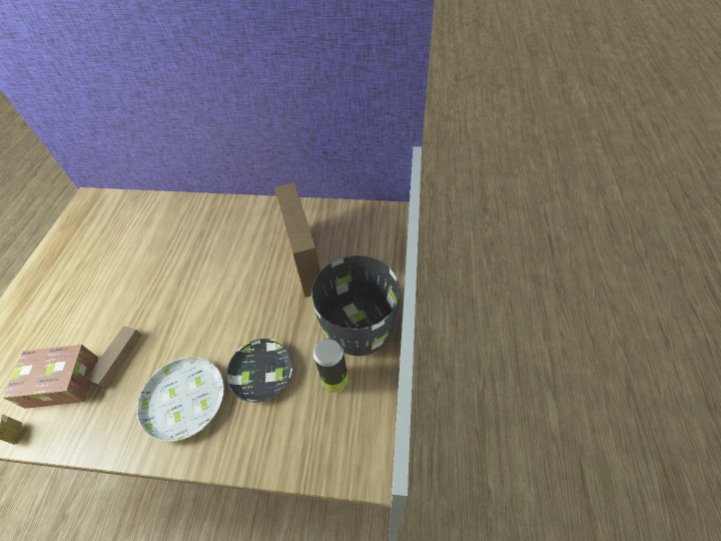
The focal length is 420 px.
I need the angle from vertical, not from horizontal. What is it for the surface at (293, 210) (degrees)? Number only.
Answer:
90
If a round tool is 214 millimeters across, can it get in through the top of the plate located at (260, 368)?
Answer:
No
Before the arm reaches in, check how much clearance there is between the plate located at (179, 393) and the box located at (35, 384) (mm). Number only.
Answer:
120
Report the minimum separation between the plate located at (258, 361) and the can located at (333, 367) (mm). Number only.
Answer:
57
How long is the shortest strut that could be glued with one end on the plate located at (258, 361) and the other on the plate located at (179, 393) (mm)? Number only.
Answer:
7
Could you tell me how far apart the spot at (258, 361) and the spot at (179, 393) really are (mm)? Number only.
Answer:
163
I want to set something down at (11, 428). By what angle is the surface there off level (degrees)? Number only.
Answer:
90
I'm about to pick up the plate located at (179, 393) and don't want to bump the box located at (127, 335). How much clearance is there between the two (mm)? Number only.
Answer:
87
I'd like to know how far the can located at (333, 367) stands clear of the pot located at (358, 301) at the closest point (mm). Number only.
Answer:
19
